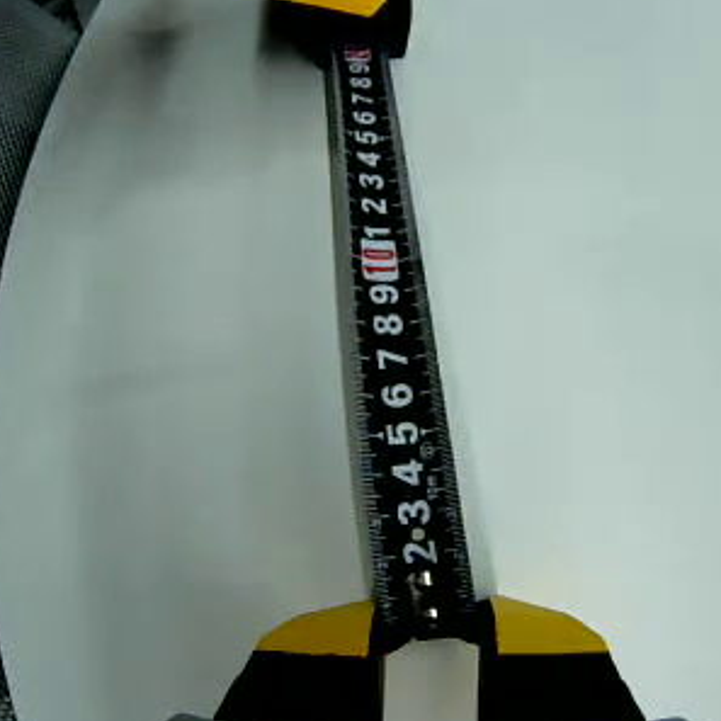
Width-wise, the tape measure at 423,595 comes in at 0.021 m.
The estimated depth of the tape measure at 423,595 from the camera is 0.107 m.
